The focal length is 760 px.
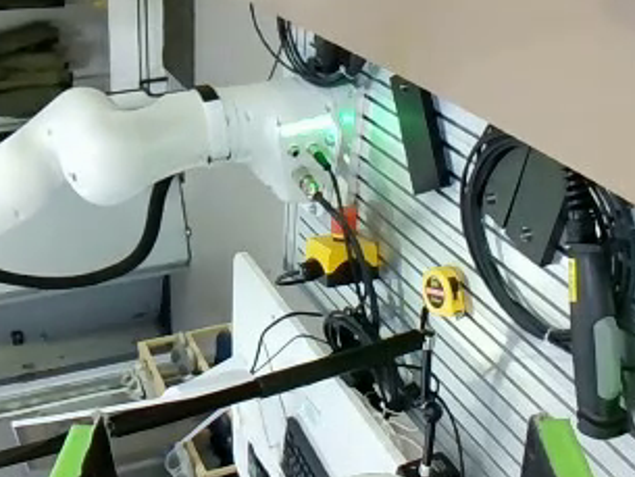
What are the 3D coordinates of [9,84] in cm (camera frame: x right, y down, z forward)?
(-174.2, -86.9, 397.4)

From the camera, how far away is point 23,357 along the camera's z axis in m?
4.631

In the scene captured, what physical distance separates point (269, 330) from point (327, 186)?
1.027ft

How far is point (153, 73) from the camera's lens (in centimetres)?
447.8

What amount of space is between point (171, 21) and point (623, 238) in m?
4.091

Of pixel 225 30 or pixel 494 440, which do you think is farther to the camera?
pixel 225 30

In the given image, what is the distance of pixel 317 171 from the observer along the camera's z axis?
1.055 meters

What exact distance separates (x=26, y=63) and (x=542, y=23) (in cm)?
404.2

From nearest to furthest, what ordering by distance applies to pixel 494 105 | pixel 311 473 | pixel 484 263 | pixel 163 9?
1. pixel 494 105
2. pixel 484 263
3. pixel 311 473
4. pixel 163 9

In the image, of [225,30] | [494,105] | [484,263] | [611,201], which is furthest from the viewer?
[225,30]

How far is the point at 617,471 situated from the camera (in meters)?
0.664

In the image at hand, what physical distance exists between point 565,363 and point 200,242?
414.0cm

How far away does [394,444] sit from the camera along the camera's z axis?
1005 millimetres

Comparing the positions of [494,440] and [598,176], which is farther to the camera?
[494,440]

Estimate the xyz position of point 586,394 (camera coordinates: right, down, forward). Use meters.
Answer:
(0.240, 0.139, 0.636)

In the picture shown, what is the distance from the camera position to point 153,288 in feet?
16.342

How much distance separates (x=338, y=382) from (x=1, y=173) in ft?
1.835

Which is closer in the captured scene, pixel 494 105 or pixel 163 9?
pixel 494 105

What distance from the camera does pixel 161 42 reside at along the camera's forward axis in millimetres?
4389

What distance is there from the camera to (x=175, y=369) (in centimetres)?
371.4

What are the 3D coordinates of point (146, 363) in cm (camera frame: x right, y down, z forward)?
(-83.2, 61.1, 359.3)

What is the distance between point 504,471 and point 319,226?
441 millimetres

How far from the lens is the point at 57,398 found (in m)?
4.255
